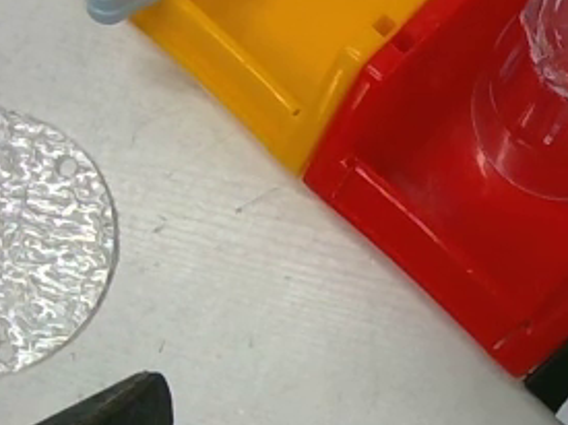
**Question:** What's the length of the vector from point (91, 423) to point (333, 219), in inches? Answer in a sentence.
**Answer:** That's roughly 9.9 in.

**Question:** Where in the image do you see the yellow bin, and how far from the camera (in inches)?
**Answer:** (292, 11), 15.2 in

**Question:** Distance of point (36, 147) relative to point (267, 285), in inches? Tell me briefly.
**Answer:** 4.7 in

